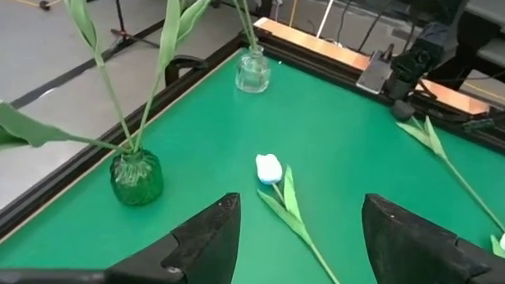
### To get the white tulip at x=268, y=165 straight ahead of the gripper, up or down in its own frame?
down

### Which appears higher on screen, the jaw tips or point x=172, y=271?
the jaw tips

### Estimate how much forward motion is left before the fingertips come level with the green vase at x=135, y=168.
10.7 in

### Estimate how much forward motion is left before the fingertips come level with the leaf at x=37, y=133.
4.4 in

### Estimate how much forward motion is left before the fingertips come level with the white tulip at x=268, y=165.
13.7 in

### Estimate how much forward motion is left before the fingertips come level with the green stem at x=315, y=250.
10.1 in

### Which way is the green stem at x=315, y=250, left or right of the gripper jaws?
right

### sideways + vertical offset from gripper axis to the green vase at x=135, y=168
left: 6.7 in, then down: 3.9 in

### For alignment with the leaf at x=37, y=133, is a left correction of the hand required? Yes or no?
yes

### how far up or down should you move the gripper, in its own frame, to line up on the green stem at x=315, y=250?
down: 8.2 in

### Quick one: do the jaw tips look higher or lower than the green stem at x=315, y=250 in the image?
higher

